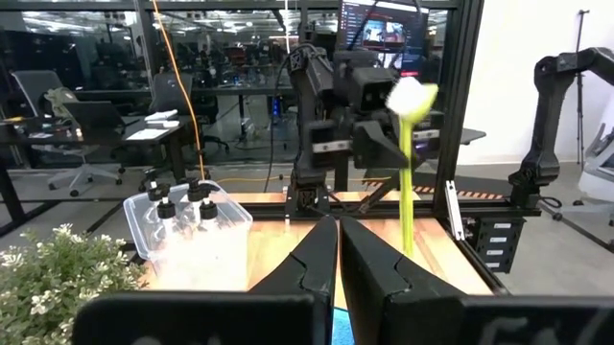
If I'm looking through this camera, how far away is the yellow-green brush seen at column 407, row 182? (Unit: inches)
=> 13.1 in
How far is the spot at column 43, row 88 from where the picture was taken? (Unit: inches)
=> 119.5 in
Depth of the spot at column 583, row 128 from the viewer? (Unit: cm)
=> 322.1 cm
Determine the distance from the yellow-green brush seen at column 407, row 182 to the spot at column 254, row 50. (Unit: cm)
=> 360.0 cm
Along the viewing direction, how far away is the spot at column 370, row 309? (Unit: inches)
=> 2.7 in
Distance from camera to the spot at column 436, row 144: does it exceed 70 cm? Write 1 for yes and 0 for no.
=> 0
